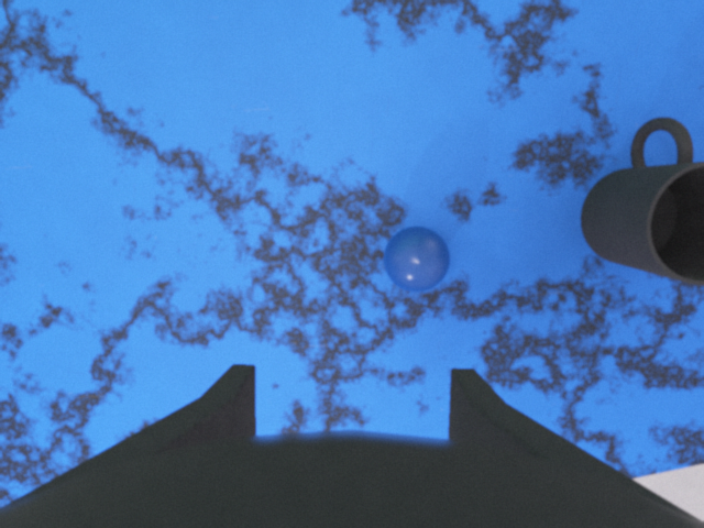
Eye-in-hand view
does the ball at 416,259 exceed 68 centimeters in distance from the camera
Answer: no
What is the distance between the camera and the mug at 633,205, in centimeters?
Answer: 37.8 centimeters
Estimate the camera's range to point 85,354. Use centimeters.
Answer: 48.2 centimeters
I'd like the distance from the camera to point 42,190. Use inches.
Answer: 18.1 inches
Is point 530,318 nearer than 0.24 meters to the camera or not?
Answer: no
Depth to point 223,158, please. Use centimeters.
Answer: 45.6 centimeters
